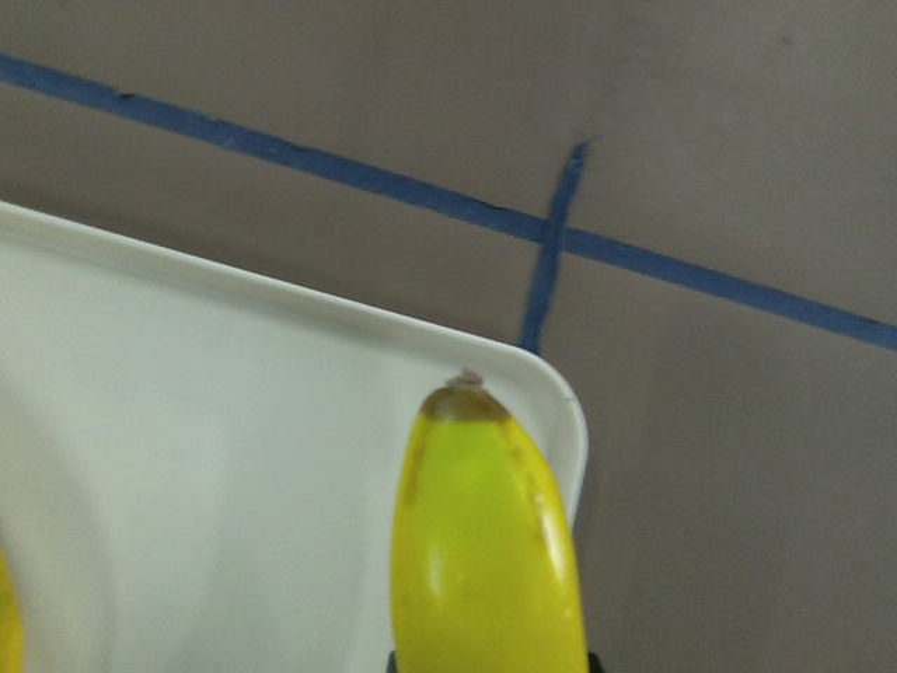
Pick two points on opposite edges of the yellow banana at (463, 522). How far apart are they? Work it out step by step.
Physical size ≈ 4.1 cm
Opposite edges: (394, 522), (566, 522)
Apparent size = 566 − 394 = 172 px
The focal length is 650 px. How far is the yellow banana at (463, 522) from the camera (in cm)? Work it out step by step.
Depth = focal length × physical size ÷ apparent size = 650 × 4.1 ÷ 172 = 15.5 cm
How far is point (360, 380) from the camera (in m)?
0.237
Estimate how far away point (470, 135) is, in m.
0.252
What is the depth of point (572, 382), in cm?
25.0
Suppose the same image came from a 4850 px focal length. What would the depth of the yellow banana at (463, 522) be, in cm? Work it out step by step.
Depth = focal length × physical size ÷ apparent size = 4850 × 4.1 ÷ 172 = 115.6 cm
